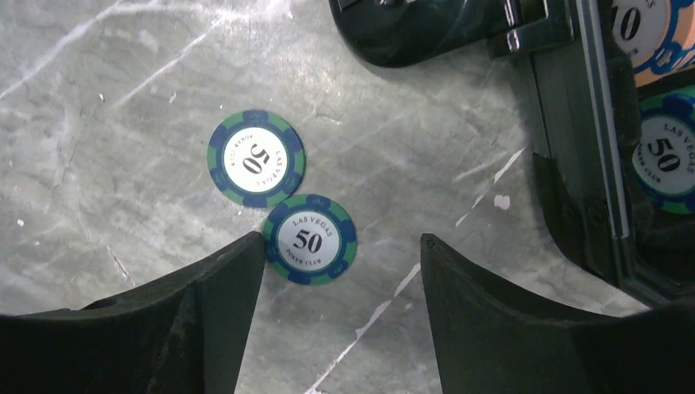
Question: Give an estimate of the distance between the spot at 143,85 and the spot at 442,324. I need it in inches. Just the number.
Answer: 5.7

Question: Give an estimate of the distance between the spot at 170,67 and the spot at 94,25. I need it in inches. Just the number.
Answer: 1.3

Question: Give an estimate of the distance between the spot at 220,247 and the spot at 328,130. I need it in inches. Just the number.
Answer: 2.7

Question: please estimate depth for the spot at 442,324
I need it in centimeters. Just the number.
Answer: 10.9

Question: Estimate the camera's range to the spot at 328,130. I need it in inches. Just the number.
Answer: 5.7

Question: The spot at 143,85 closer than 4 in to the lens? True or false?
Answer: false

